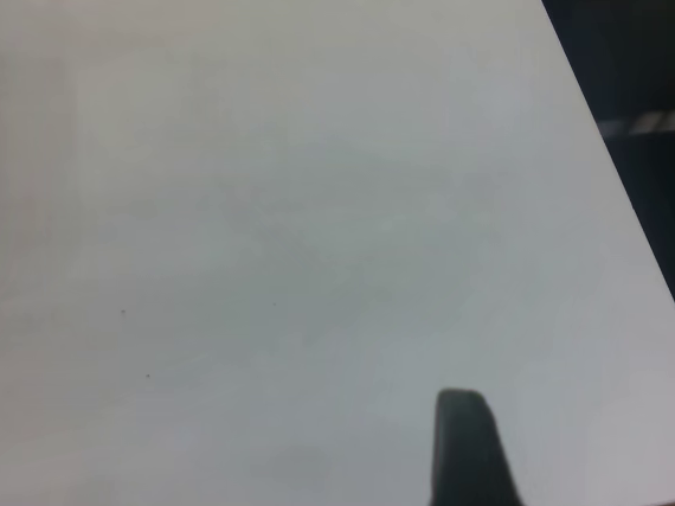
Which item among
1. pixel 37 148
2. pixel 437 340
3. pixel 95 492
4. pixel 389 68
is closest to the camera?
pixel 95 492

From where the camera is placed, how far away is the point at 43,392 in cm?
42.0

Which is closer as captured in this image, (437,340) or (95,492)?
(95,492)

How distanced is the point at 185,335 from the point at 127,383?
44mm

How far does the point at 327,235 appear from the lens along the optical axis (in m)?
0.48

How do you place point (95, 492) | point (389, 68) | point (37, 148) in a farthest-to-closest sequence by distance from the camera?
1. point (389, 68)
2. point (37, 148)
3. point (95, 492)

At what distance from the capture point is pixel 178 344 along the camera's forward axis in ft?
1.44

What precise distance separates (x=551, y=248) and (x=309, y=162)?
174 mm

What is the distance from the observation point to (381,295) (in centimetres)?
46.3

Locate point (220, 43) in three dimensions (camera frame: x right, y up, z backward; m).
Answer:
(-0.089, 0.160, -0.552)

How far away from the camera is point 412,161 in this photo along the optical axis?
512 mm

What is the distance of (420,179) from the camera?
505 millimetres

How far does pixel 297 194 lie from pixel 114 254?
0.13 meters

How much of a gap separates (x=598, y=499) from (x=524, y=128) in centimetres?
25.8

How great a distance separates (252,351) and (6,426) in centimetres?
14.6

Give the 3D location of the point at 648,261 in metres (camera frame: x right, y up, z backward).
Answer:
(0.205, -0.006, -0.486)

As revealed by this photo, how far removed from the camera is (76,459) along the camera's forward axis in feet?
1.33

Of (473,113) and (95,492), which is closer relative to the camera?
(95,492)

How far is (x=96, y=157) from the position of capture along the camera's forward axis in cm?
49.8

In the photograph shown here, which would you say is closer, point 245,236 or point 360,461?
point 360,461

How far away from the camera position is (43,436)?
40.9 centimetres

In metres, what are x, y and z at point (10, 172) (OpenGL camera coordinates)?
(-0.222, 0.055, -0.488)

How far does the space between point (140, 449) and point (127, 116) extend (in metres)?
0.24
